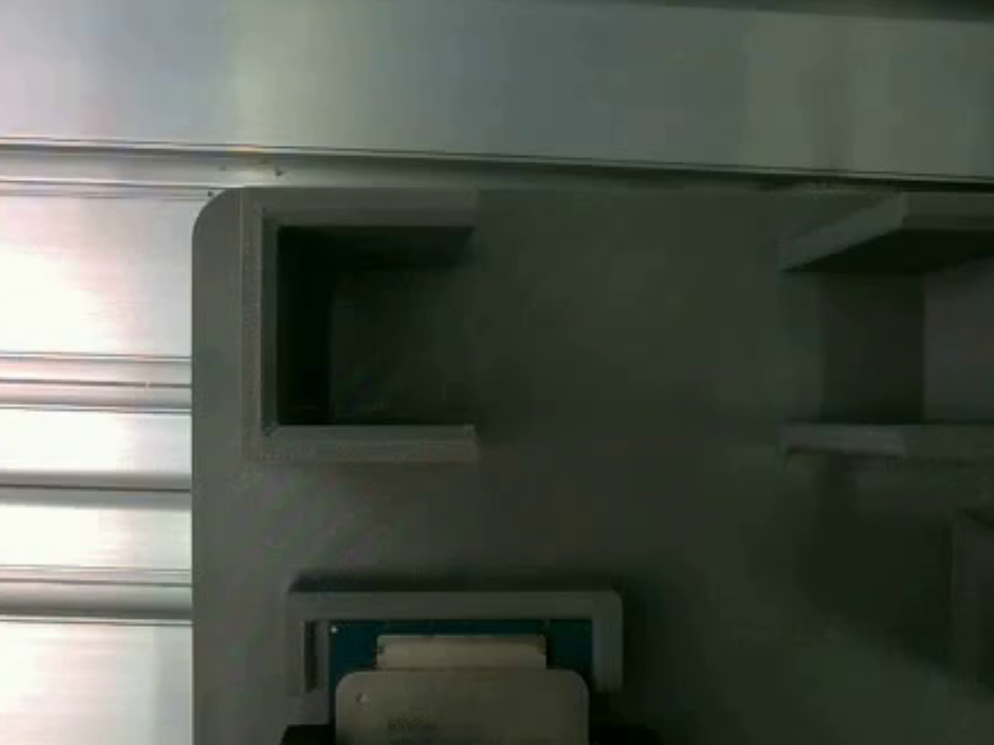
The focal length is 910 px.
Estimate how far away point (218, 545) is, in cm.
16.4
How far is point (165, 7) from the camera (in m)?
0.168
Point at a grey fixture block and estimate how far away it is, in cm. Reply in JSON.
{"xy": [970, 341], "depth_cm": 15.3}
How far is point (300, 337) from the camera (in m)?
0.143
